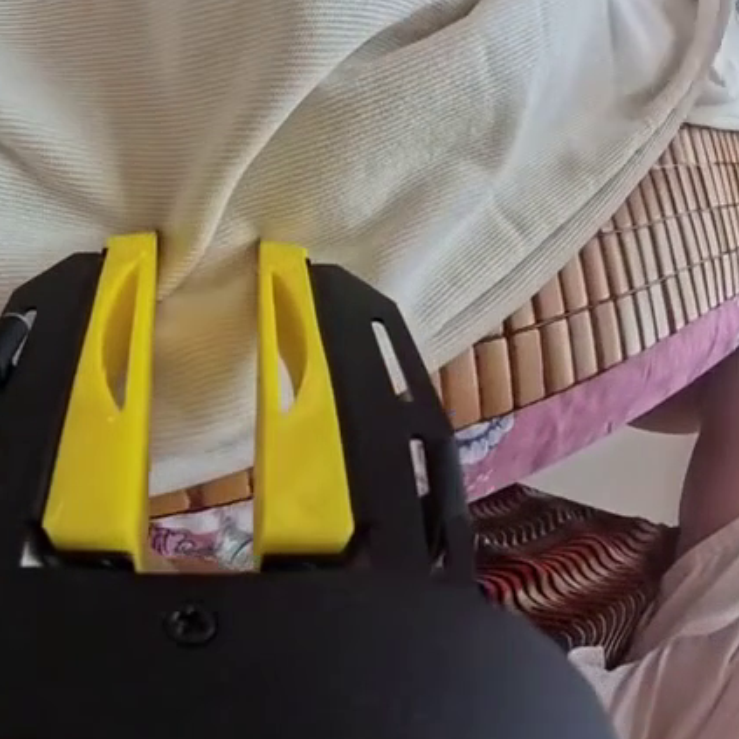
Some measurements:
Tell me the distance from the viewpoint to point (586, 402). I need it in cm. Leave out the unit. 28.2
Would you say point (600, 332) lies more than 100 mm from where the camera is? yes
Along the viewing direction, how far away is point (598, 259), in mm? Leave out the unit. 276
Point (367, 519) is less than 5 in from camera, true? yes
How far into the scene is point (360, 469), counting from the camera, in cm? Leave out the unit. 8.0
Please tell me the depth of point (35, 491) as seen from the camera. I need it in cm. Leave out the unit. 6.0
